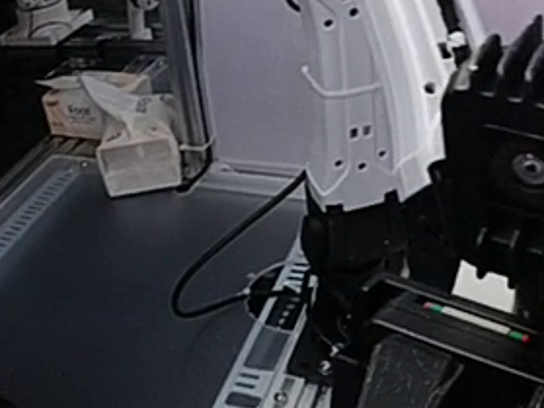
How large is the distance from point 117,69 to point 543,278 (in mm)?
1166

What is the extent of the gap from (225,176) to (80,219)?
0.617 ft

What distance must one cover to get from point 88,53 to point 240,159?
56.8 centimetres

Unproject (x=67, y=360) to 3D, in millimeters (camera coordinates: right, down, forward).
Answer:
(-196, 147, 602)

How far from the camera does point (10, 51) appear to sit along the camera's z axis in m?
1.282

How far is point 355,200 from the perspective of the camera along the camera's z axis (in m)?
0.501

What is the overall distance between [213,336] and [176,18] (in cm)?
36.3

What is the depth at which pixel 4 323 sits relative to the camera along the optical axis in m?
0.651

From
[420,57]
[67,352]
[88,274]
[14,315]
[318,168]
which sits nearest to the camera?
[420,57]

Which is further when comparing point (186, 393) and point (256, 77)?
point (256, 77)

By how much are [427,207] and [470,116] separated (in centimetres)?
17.7

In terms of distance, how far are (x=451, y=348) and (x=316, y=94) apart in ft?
1.088

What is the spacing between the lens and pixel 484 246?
130 mm

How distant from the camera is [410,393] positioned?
142 mm

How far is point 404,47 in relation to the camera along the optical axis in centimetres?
29.3

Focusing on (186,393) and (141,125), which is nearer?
(186,393)

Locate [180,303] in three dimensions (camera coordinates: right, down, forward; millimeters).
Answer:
(-92, 99, 654)

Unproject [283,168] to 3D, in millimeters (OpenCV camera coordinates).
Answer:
(15, -43, 825)

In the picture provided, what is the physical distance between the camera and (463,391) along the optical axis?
0.493ft

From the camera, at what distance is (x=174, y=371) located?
0.582 metres

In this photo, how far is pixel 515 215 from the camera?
0.122 metres

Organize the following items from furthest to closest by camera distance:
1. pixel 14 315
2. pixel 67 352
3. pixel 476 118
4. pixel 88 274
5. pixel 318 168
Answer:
pixel 88 274 → pixel 14 315 → pixel 67 352 → pixel 318 168 → pixel 476 118

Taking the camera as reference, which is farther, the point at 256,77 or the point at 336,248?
the point at 256,77
